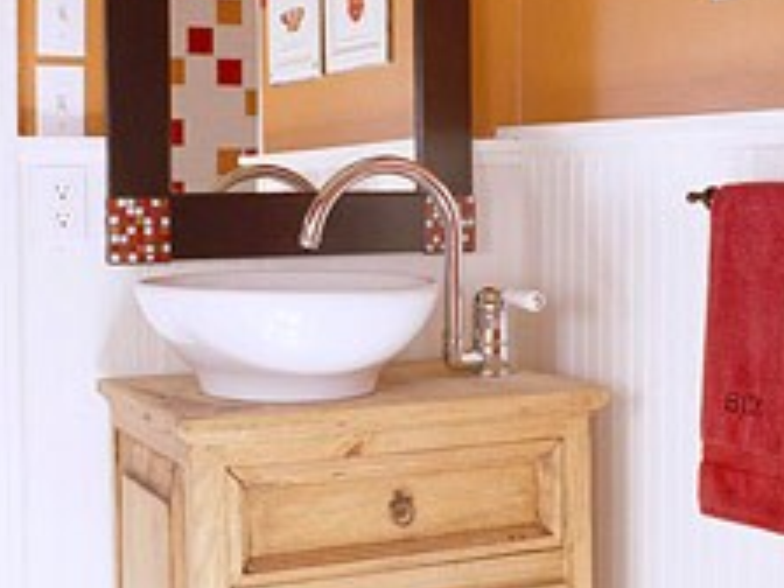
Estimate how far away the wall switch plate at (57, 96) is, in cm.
223.0
